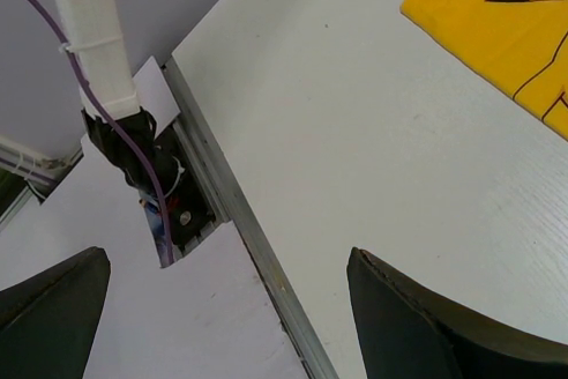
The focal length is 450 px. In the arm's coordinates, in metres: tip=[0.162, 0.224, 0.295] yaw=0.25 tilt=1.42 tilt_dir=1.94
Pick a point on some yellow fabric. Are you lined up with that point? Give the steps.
Yellow fabric: pixel (536, 36)
Spot straight below the gripper: (458, 367)
Gap right in the picture ≈ 0.124 m
Gap up in the picture ≈ 0.268 m
Picture right, in the arm's axes = (cos(yaw), sin(yaw)) = (cos(0.25), sin(0.25)) = (0.969, 0.247)
Picture up, in the arm's axes = (-sin(yaw), cos(yaw)) = (-0.247, 0.969)
Move = gap right × picture right + gap up × picture up = 0.124 × (0.969, 0.247) + 0.268 × (-0.247, 0.969) = (0.054, 0.290) m
Target = tip + move = (0.162, 0.224) + (0.054, 0.290) = (0.216, 0.514) m
Distance to move = √(0.054² + 0.290²) = 0.295 m
Lined up (within 0.02 m)? 0.295 ≥ 0.02, so no
